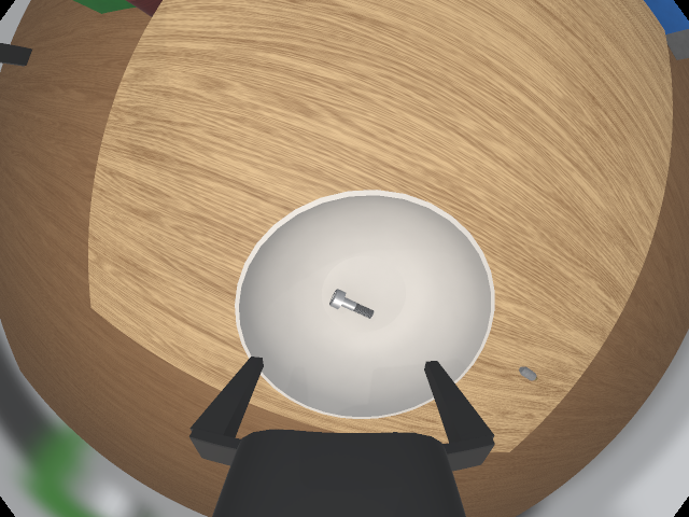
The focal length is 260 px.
How much farther forward along the approach axis is the plug @ [528, 373] than the fingertips in cm?
7.6cm along the approach axis.
Forward distance along the tool axis, fingertips to the bolt @ [349, 304] in cm?
Something like 7.1cm.
you're the gripper. is the bowl @ [378, 273] less than 20cm from your fingertips?
Yes
What move in the plane at right angles to the fingers makes the tool tip face the plug @ [528, 373] head-on in cm?
The move is 21.7cm to the right and 9.7cm down.
Determine if the surface at [392, 112] is positioned left of the end effector.
No
is the surface at [598, 346] more right than the gripper fingers
Yes
Tell me the gap between the fingertips and the surface at [338, 170]. [cm]
approx 13.8cm
How much does the wrist need to advance for the fingertips to be even with the surface at [392, 112] in cm?
8.1cm or so.
